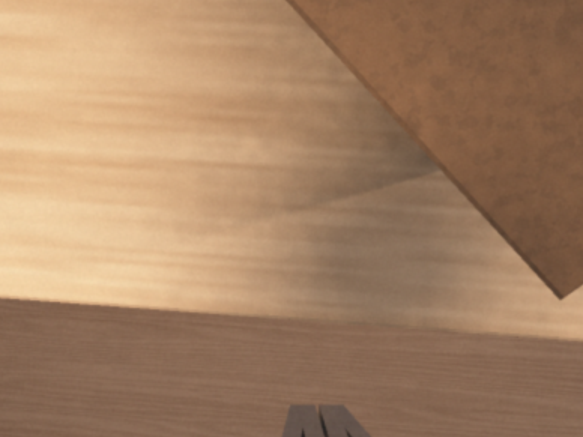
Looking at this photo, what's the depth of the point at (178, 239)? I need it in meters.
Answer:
approximately 0.18 m
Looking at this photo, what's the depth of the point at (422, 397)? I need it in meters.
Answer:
approximately 1.24 m
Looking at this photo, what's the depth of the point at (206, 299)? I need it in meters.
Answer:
approximately 0.19 m
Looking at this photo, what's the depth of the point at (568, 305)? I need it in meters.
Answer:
approximately 0.19 m
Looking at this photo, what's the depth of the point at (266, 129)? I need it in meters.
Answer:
approximately 0.17 m
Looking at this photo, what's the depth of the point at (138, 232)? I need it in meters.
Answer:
approximately 0.18 m
